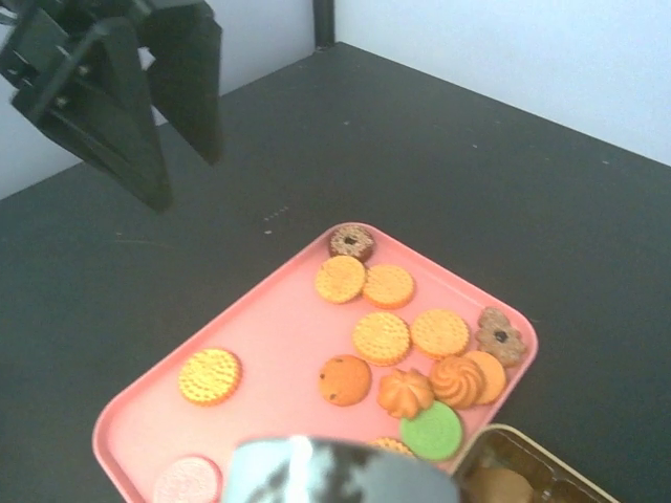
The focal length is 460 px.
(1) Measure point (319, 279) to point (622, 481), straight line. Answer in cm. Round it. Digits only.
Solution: 27
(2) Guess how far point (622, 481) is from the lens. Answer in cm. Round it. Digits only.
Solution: 30
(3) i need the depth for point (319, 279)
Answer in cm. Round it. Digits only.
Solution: 42
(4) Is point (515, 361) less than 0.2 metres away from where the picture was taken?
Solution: No
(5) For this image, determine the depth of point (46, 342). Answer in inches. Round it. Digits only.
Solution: 15
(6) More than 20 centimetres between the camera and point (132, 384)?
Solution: Yes
